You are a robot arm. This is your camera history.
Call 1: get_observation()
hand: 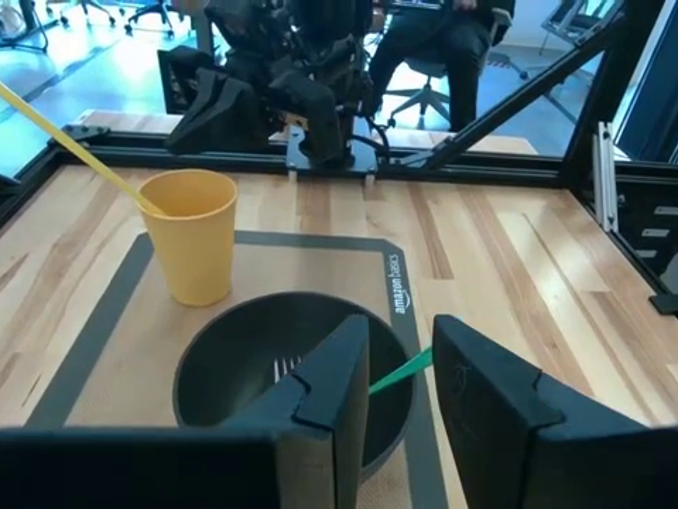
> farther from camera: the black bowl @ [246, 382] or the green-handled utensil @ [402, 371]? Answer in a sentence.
Between the black bowl @ [246, 382] and the green-handled utensil @ [402, 371], the more distant from the lens is the black bowl.
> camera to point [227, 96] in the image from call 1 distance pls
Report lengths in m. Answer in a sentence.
The estimated depth of point [227, 96] in the image from call 1 from the camera is 0.378 meters.
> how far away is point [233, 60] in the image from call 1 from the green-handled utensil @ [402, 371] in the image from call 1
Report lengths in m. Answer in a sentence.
As the crow flies, the green-handled utensil @ [402, 371] in the image from call 1 to point [233, 60] in the image from call 1 is 0.291 meters.
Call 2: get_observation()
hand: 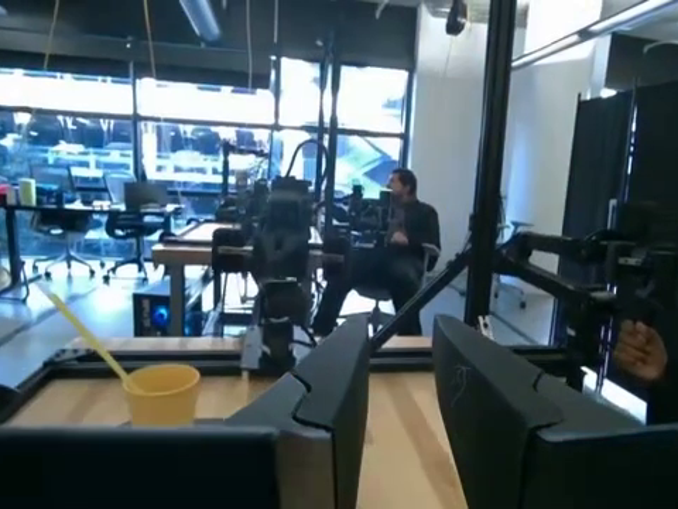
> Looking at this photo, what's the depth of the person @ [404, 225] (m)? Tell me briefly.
Measured from the camera, the person @ [404, 225] is 3.116 meters away.
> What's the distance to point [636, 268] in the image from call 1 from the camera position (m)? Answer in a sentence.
In camera coordinates, point [636, 268] in the image from call 1 has a depth of 0.538 meters.
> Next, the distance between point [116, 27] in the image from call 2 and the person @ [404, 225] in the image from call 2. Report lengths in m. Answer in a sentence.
The distance from point [116, 27] in the image from call 2 to the person @ [404, 225] in the image from call 2 is 3.216 meters.
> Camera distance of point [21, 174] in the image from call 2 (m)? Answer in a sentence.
Seen from the camera, point [21, 174] in the image from call 2 lies at a depth of 4.295 meters.
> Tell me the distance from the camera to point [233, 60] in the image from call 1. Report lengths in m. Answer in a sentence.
Point [233, 60] in the image from call 1 sits 0.394 meters from the camera.
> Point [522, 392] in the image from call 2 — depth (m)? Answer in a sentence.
Along the camera's viewing axis, point [522, 392] in the image from call 2 is 0.066 meters out.
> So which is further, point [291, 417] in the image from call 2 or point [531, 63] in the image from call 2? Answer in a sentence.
Depth comparison of point [291, 417] in the image from call 2 and point [531, 63] in the image from call 2: the farther is point [531, 63] in the image from call 2.
